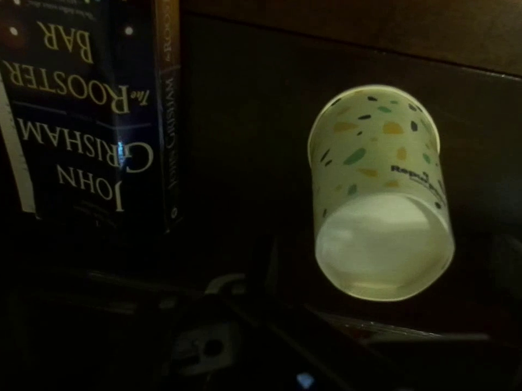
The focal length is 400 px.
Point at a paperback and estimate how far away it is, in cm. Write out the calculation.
Position in the image: (87, 108)
Endpoints: (0, 124), (176, 124)
Apparent size = 176 − 0 = 176 px
Physical size ≈ 11.2 cm
Distance from the camera = focal length × physical size ÷ apparent size = 400 × 11.2 ÷ 176 = 25.5 cm
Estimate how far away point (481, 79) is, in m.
0.246
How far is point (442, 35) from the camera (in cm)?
23.5
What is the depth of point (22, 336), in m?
0.398
